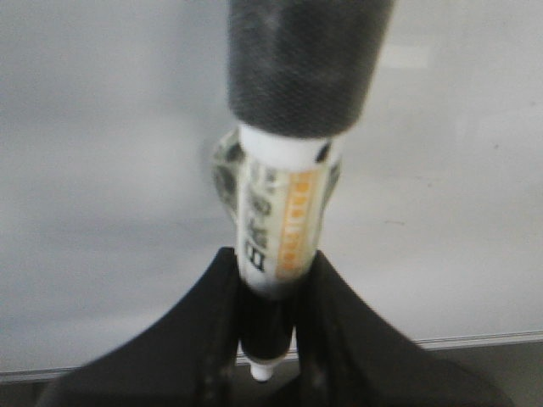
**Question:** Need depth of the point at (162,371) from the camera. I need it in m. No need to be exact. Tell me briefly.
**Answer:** The camera is 0.06 m from the point at (162,371).

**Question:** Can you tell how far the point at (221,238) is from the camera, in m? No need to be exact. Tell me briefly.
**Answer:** 0.16 m or so.

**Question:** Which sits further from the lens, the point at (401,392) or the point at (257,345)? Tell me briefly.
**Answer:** The point at (257,345).

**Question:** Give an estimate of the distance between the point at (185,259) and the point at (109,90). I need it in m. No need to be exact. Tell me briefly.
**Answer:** 0.08 m

